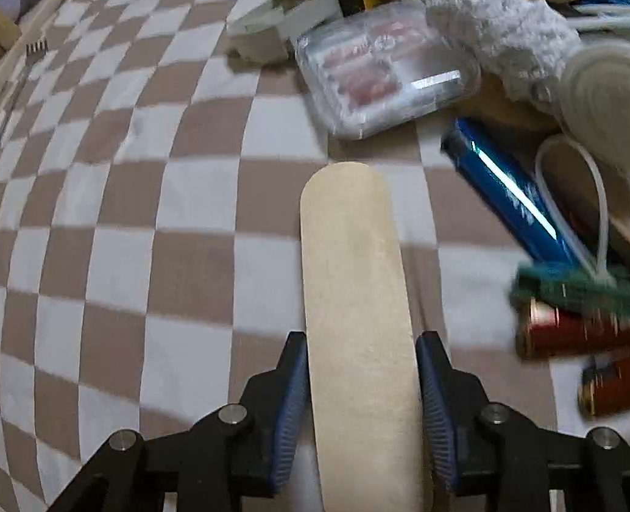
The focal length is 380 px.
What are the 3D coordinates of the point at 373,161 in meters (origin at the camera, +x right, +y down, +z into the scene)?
(0.022, -0.036, 0.140)

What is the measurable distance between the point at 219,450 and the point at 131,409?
0.076m

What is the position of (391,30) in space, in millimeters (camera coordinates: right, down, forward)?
(33, -104, 146)

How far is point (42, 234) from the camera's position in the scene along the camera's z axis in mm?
164

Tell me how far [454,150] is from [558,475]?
0.114 meters

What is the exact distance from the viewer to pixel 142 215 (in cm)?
15.2

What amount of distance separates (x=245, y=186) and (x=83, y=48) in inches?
9.80

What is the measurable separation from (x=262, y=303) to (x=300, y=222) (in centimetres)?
3.2

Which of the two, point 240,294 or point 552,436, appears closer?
point 552,436

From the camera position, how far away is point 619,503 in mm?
41

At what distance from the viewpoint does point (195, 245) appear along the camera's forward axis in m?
0.141

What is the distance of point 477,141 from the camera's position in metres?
0.123

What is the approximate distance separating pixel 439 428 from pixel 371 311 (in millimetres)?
44

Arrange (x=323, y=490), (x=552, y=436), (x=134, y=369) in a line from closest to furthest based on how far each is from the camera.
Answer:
(x=552, y=436) < (x=323, y=490) < (x=134, y=369)

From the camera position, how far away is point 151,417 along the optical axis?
12.0 cm

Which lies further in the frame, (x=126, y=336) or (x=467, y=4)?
(x=126, y=336)

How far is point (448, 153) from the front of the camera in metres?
0.132

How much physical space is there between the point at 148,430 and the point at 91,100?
204 millimetres

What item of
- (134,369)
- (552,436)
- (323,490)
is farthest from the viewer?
(134,369)

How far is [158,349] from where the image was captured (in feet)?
0.422

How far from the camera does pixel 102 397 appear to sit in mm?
126

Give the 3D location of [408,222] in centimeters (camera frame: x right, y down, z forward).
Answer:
(3.3, -1.2, 12.9)
